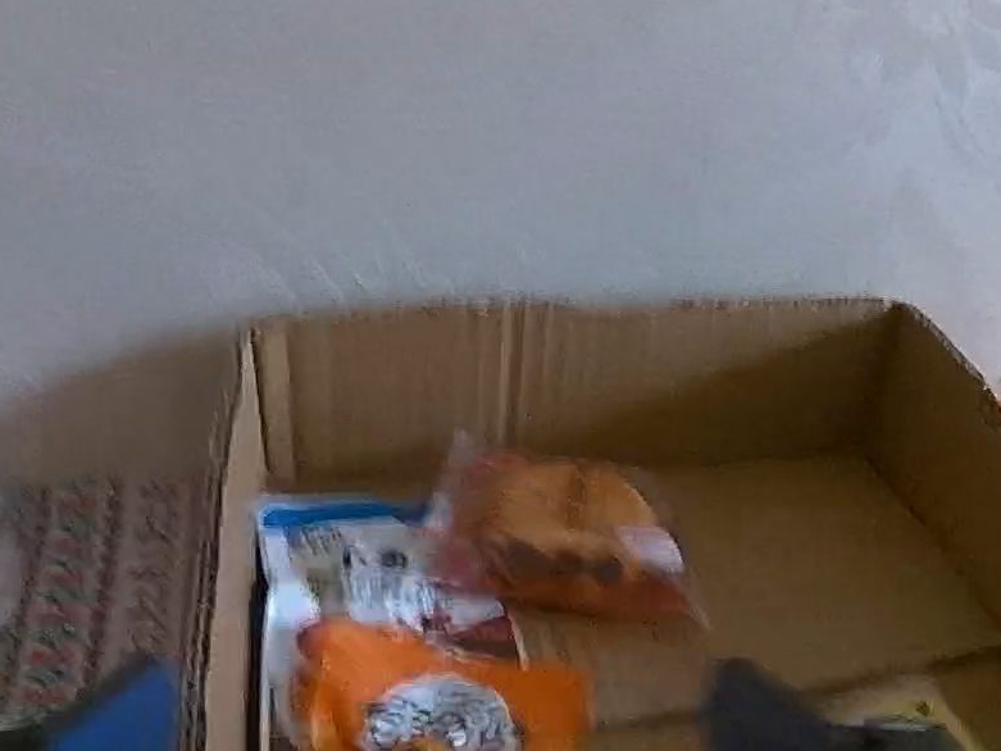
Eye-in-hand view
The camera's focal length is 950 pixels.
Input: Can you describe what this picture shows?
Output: A slightly blurry view of an open cardboard box against a pale wall, with several colourful packets inside and part of a patterned rug to the left.
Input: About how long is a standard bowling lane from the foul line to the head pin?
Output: About 18 metres (60 feet).
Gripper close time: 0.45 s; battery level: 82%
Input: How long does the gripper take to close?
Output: The gripper takes 0.45 s to close.
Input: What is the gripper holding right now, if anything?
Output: Nothing that can be seen.
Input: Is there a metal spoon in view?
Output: No, there isn't.
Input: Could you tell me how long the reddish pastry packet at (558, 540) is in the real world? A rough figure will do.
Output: approx. 8 centimeters
